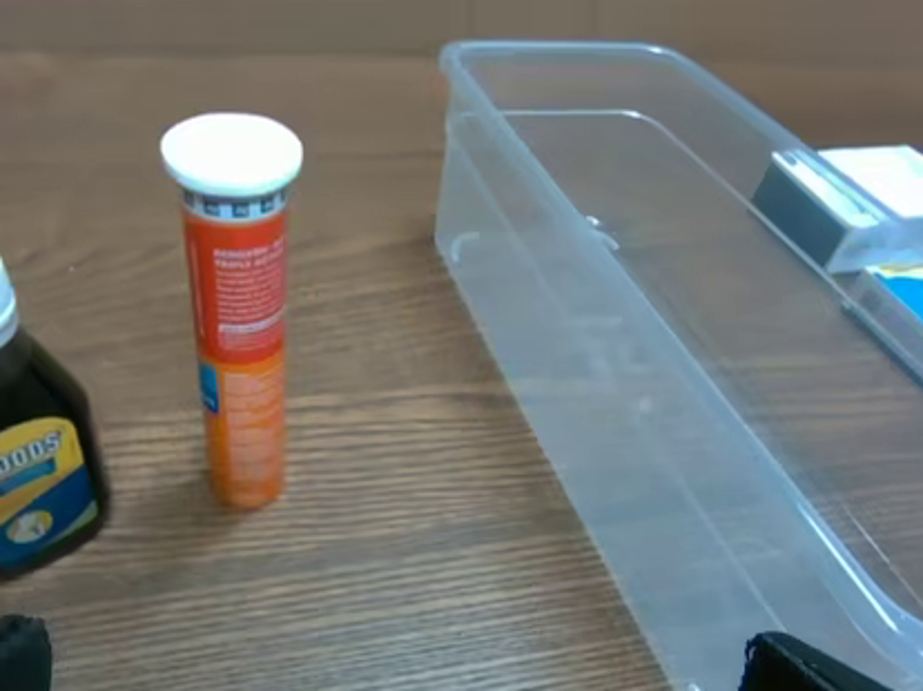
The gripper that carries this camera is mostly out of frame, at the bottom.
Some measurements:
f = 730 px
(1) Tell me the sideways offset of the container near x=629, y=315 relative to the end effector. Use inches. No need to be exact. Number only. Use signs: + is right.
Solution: +3
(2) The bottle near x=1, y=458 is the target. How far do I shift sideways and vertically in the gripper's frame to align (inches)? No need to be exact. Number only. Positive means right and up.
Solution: (-4, -1)
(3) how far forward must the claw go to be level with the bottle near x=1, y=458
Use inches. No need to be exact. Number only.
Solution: 4
